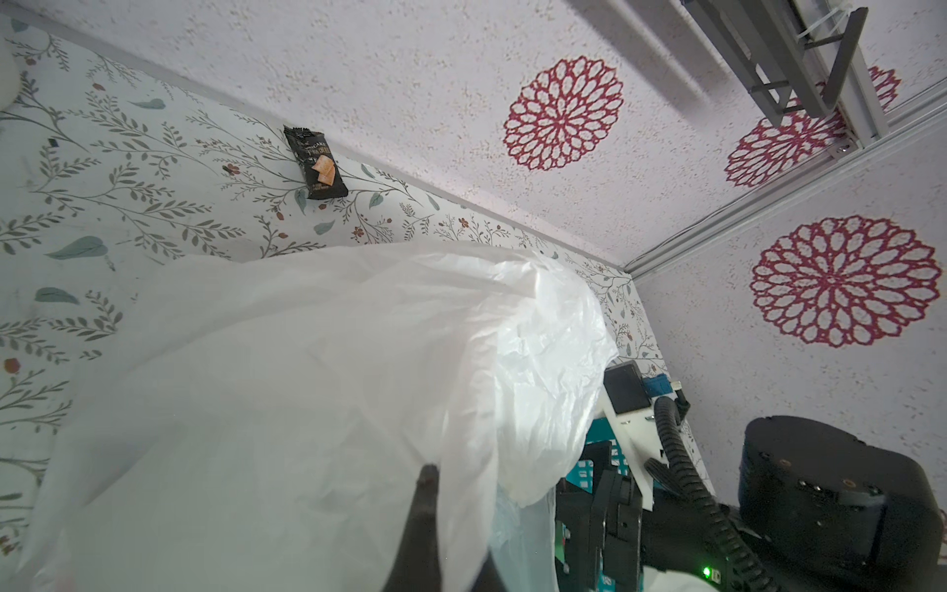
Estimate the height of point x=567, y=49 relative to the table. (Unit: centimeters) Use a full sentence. Relative to the table, the height of point x=567, y=49 is 23.4 cm.
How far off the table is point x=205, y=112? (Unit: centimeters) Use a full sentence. Measured up from the table, point x=205, y=112 is at 0.0 cm.
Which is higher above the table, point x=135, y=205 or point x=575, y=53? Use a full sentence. Of point x=135, y=205 and point x=575, y=53, point x=575, y=53 is higher.
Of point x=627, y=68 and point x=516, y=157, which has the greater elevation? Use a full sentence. The one that's higher is point x=627, y=68.
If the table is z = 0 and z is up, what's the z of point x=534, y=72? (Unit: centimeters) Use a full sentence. Relative to the table, the height of point x=534, y=72 is 19.3 cm.
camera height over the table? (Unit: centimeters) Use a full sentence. The lens's height over the table is 32.0 cm.
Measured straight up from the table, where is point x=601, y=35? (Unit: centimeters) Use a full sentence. Relative to the table, the height of point x=601, y=35 is 26.6 cm.
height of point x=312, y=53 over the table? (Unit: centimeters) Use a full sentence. Relative to the table, the height of point x=312, y=53 is 7.7 cm.
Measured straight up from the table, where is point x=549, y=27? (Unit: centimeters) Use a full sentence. Relative to the table, the height of point x=549, y=27 is 23.8 cm.
